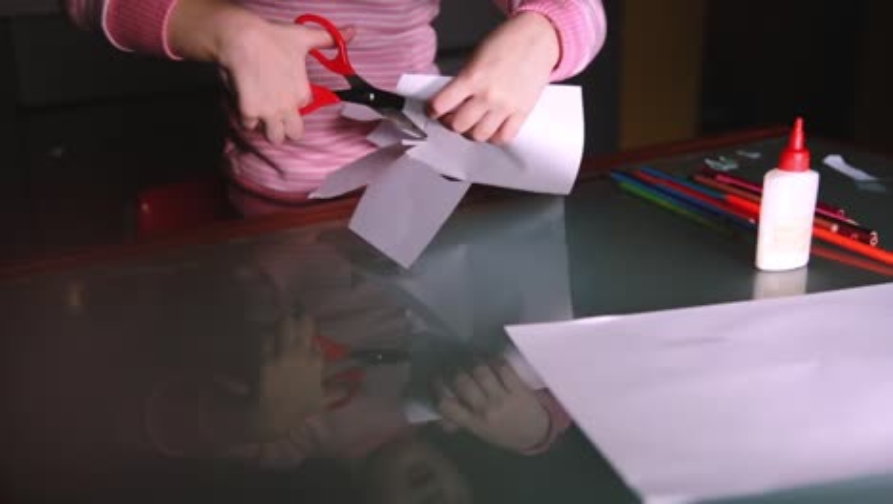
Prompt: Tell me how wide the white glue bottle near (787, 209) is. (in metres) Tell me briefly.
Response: Somewhere near 0.04 m.

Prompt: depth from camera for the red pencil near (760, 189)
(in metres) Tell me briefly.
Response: Roughly 1.37 m from the viewpoint.

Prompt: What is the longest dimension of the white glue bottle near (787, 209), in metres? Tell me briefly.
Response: Somewhere around 0.11 m.

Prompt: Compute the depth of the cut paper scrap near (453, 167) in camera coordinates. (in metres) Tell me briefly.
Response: Around 1.35 m.

